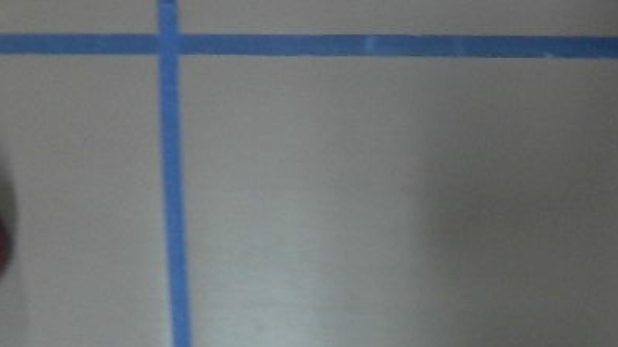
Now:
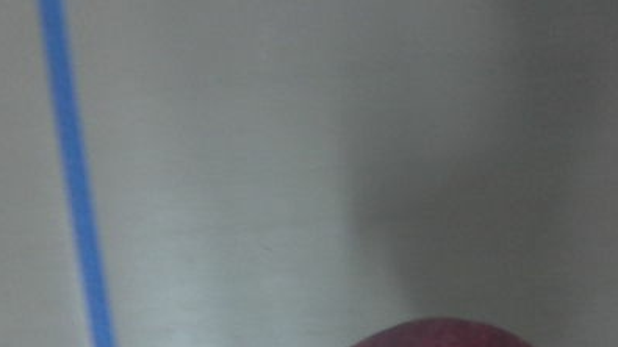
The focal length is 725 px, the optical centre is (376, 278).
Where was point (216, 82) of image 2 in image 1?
[304, 188]
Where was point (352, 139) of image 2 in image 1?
[409, 246]
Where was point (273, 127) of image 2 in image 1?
[345, 229]
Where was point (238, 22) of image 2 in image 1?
[327, 143]
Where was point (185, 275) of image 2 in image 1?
[258, 340]
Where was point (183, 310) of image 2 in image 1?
out of view
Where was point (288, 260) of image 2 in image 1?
[344, 338]
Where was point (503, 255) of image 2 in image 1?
out of view
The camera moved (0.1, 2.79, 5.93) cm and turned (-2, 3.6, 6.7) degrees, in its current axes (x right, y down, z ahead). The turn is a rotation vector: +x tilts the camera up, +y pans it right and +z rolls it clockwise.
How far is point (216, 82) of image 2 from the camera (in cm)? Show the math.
In image 1: (304, 188)
Lens distortion: small
With the camera's turn undone = (304, 188) rotated by (2, -3.6, -6.7) degrees = (246, 173)
Parallax in y = 173 − 82 = 91 px
Pixels from centre = 173 − 278 = -105 px
Depth = (focal length × move down − pixels from centre × move ahead) / parallax = (725 × 2.79 − (-105) × 5.93) / 91 = (2022.75 − (-622.65)) / 91 = 2645.4 / 91 = 29.1 cm
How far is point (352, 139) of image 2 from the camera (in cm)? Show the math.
In image 1: (409, 246)
Lens distortion: small
With the camera's turn undone = (409, 246) rotated by (2, -3.6, -6.7) degrees = (358, 220)
Parallax in y = 220 − 139 = 81 px
Pixels from centre = 220 − 278 = -58 px
Depth = (focal length × move down − pixels from centre × move ahead) / parallax = (725 × 2.79 − (-58) × 5.93) / 81 = (2022.75 − (-343.94)) / 81 = 2366.69 / 81 = 29.2 cm
